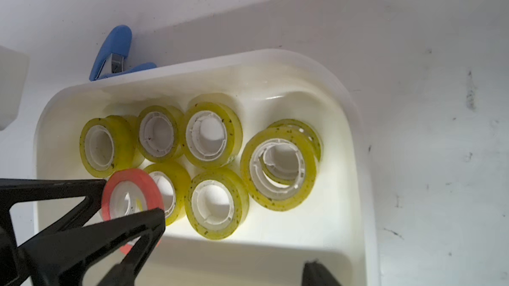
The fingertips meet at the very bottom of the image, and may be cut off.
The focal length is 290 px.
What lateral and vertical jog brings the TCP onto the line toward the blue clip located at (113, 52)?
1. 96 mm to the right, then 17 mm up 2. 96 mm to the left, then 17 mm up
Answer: 2
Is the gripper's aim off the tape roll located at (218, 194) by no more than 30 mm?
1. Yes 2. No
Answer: 2
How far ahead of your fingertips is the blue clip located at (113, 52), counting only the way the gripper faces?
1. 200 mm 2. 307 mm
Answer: 1
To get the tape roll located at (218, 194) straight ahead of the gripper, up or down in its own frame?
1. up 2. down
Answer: 2
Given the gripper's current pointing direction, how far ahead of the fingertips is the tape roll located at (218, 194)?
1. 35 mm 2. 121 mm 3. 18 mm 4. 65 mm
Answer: 2
